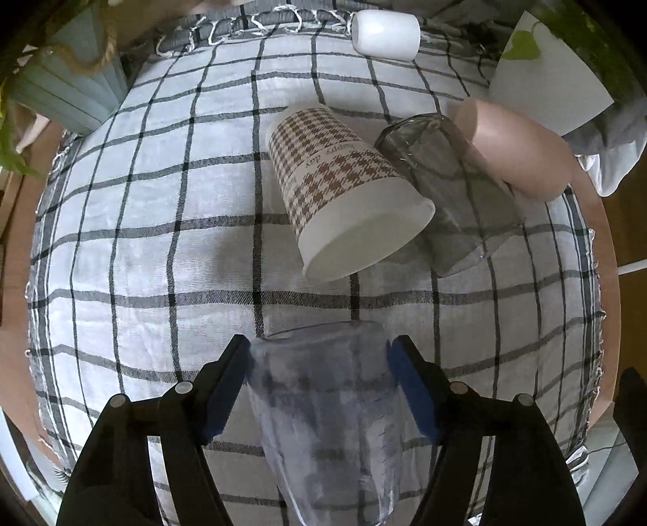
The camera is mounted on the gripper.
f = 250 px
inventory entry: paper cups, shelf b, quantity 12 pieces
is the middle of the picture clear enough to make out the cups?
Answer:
yes, it's reasonably clear
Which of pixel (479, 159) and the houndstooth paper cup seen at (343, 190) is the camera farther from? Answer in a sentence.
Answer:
Depth comparison of pixel (479, 159) and the houndstooth paper cup seen at (343, 190): the farther is pixel (479, 159).
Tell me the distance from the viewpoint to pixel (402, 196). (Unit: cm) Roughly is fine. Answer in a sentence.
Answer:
Pixel (402, 196) lies at roughly 9 cm from the camera.
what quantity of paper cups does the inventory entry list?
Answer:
the entry lists 12 pieces.
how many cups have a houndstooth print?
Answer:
just one
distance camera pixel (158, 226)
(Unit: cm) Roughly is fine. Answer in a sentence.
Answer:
The estimated depth of pixel (158, 226) from the camera is 15 cm.
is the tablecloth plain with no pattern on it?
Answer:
no, it's checked
